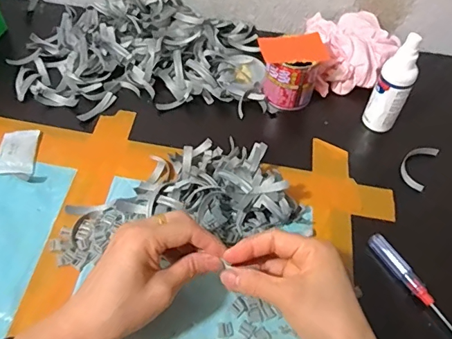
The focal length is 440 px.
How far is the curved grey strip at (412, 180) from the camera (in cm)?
52.6
